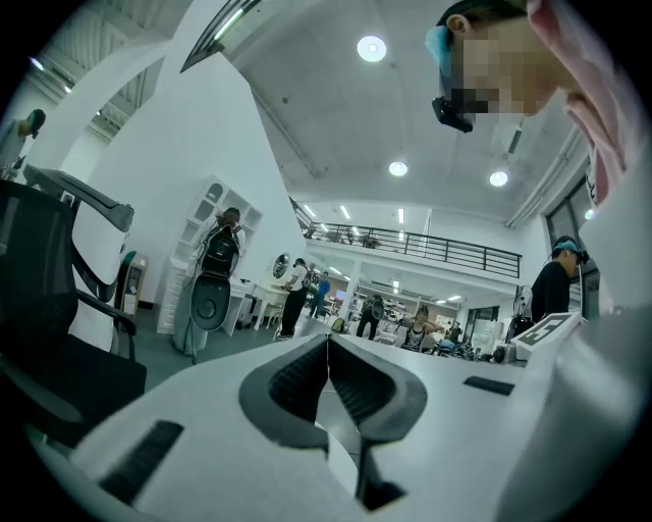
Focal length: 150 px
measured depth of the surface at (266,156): 2231 millimetres.
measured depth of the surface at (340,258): 5401 millimetres.
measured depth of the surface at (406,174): 4824 millimetres.
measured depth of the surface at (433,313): 5991 millimetres.
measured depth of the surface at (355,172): 5690 millimetres.
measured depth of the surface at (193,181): 1389 millimetres.
